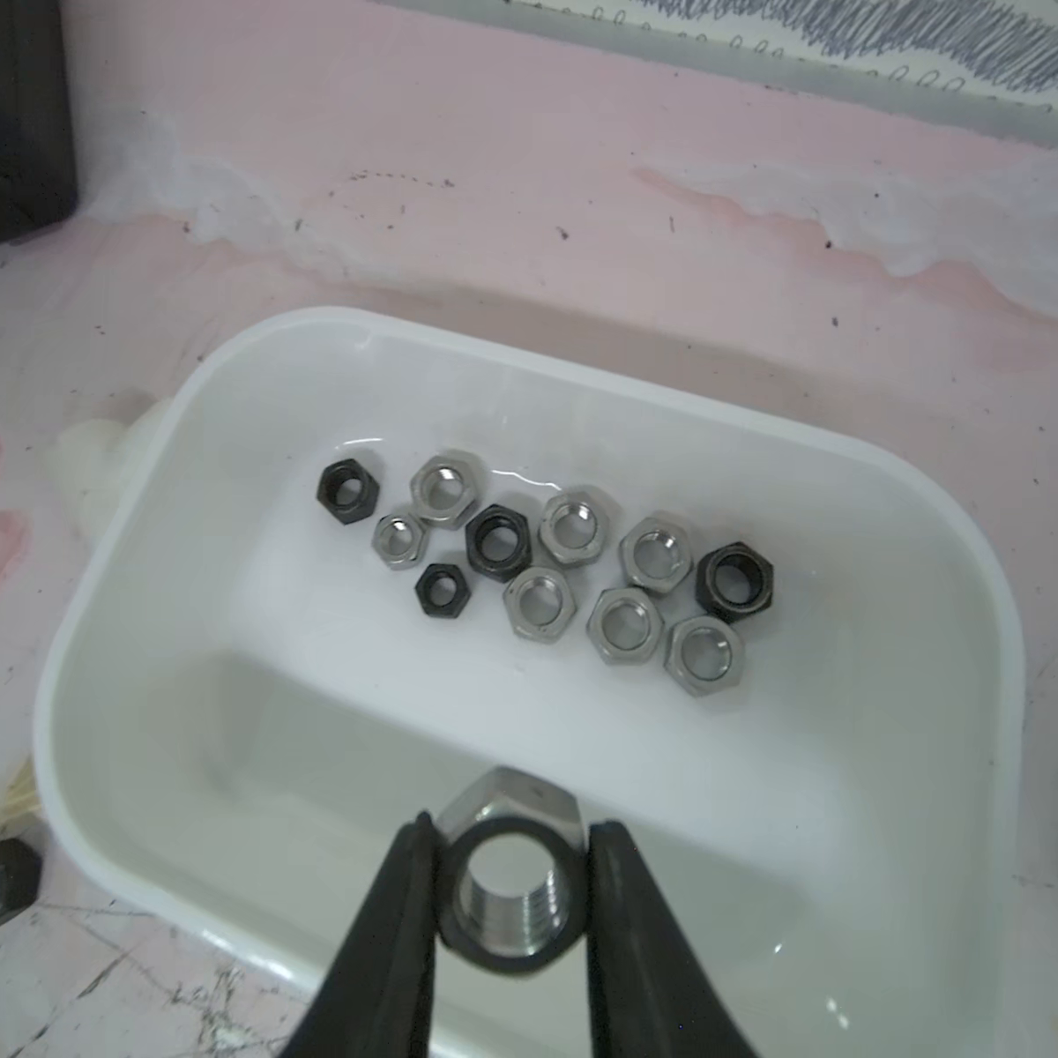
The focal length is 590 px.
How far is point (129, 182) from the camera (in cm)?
30.3
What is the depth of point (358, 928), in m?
0.072
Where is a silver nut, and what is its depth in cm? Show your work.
Position in the image: (622, 626)
Edge pixels: (587, 625), (663, 625)
Apparent size = 663 - 587 = 76 px
Physical size ~ 2.6 cm
Distance = focal length * physical size / apparent size = 590 * 2.6 / 76 = 20.2 cm
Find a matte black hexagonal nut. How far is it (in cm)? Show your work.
Position in the image: (346, 494)
Edge pixels: (325, 468), (371, 514)
Apparent size = sqrt((371 - 325)**2 + (514 - 468)**2) = 65 px
Physical size ~ 2.5 cm
Distance = focal length * physical size / apparent size = 590 * 2.5 / 65 = 22.7 cm
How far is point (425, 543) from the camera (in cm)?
22.7
